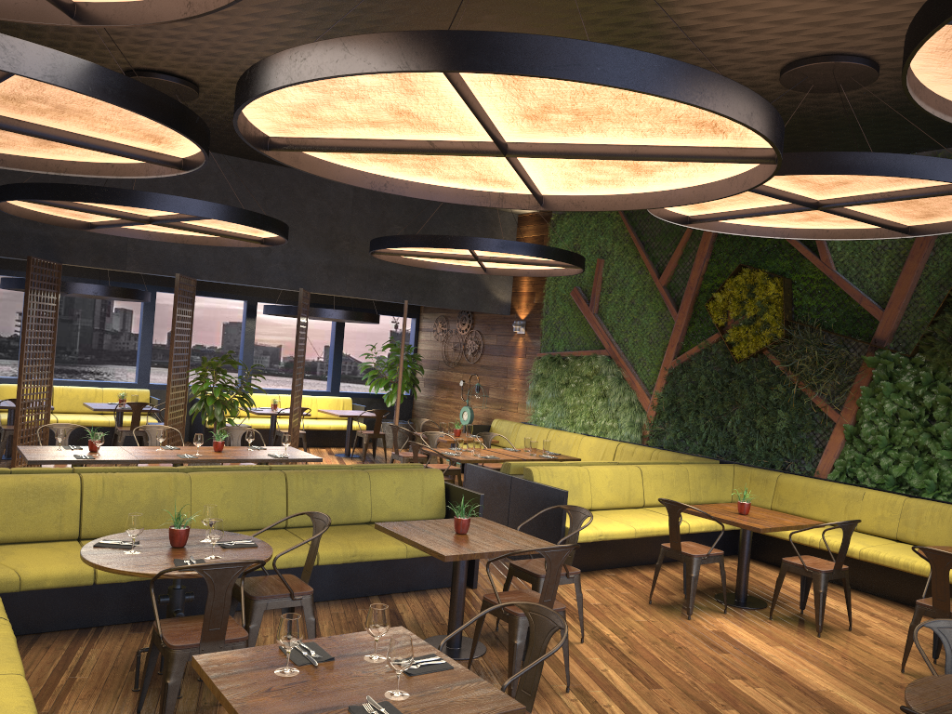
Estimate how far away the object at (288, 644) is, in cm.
301.7
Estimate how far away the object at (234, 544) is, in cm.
477.1
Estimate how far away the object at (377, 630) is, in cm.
321.2
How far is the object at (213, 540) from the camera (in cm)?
446.6
